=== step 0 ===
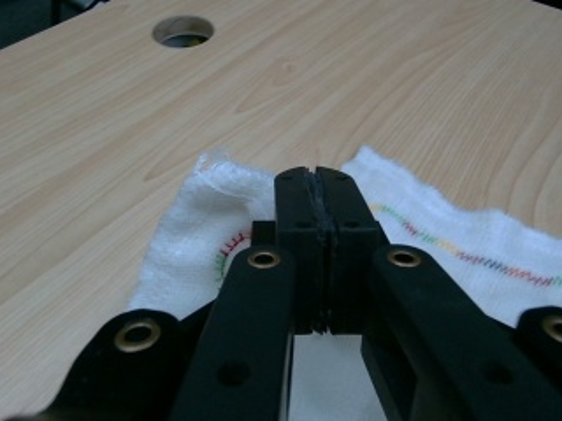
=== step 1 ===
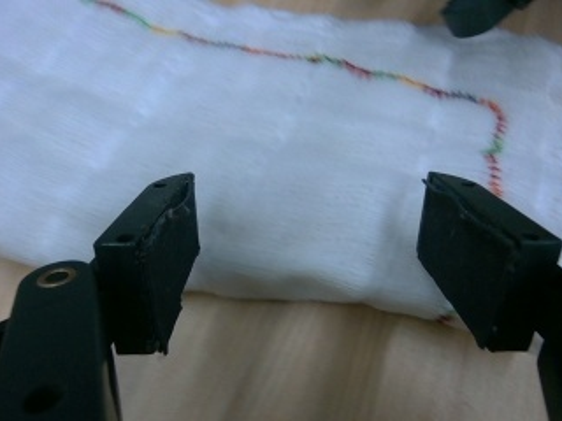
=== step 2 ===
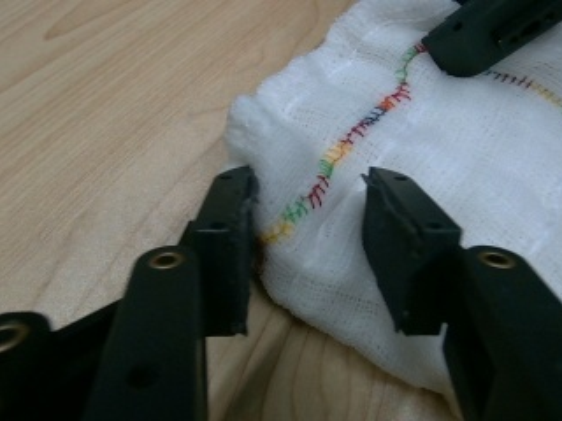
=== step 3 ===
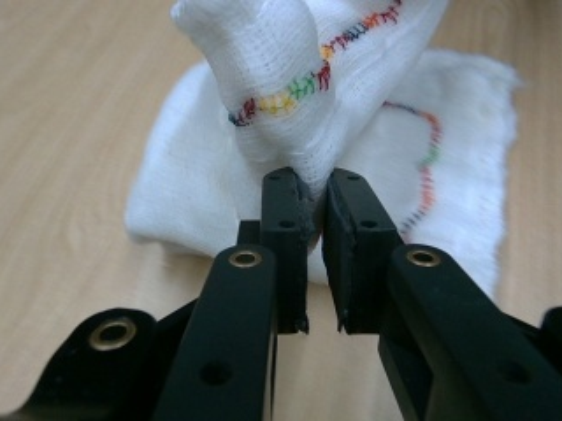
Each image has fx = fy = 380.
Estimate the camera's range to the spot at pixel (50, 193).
Roughly 176mm
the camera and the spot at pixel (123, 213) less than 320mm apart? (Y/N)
Y
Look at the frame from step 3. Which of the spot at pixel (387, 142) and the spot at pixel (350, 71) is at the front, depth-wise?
The spot at pixel (350, 71)
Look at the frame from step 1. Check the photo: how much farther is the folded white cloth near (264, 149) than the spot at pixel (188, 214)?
Roughly 41mm
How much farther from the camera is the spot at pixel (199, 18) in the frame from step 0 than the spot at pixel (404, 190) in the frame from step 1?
213mm
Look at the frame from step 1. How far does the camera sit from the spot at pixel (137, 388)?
Roughly 108mm
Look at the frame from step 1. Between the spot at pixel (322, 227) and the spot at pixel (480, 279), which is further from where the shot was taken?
The spot at pixel (322, 227)
